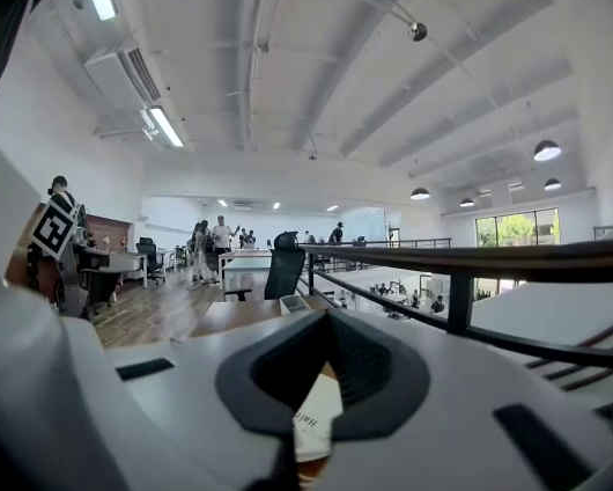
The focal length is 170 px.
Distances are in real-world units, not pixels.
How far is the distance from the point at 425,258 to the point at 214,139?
4693 millimetres

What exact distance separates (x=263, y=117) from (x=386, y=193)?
4.119 meters

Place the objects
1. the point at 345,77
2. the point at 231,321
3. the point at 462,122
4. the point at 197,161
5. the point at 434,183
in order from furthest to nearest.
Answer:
the point at 434,183
the point at 197,161
the point at 462,122
the point at 345,77
the point at 231,321

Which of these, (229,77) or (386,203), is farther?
(386,203)

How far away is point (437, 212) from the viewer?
4.836m

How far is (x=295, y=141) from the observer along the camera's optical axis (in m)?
3.989

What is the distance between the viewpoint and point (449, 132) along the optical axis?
8.708 ft

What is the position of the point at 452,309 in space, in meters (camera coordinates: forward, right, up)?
(0.387, 0.404, -0.196)

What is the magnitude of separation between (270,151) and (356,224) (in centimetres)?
336.6

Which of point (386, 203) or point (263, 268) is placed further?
point (386, 203)

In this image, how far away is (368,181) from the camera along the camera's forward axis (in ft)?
15.784

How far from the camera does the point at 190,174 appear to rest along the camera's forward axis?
147.47 inches

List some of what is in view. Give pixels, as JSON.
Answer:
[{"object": "bag", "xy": [317, 417]}]

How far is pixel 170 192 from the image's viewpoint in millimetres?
3695

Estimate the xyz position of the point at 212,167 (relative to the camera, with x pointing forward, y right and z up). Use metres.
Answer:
(3.853, -2.394, 1.871)

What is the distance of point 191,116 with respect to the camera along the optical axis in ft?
8.435

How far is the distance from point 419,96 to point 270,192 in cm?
393.5

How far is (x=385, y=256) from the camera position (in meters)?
0.630
